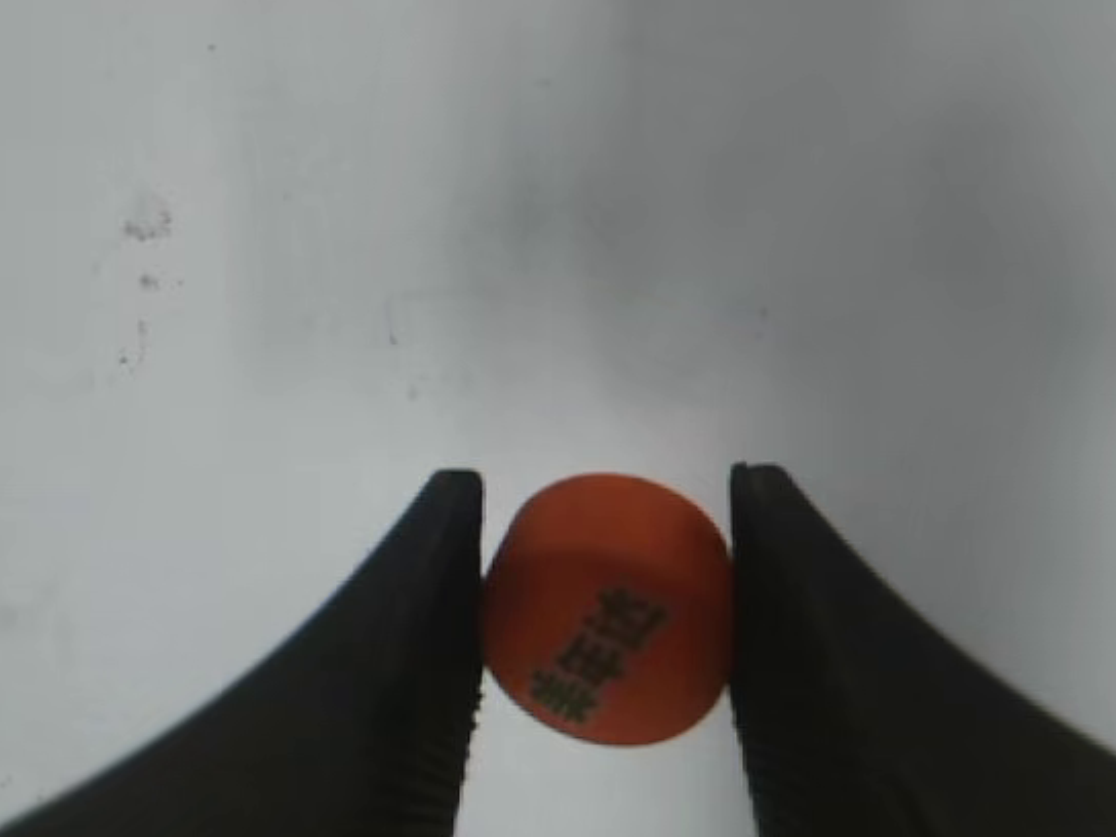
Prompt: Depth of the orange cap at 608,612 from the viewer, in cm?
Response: approximately 10 cm

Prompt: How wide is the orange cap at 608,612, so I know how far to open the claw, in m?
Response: approximately 0.03 m

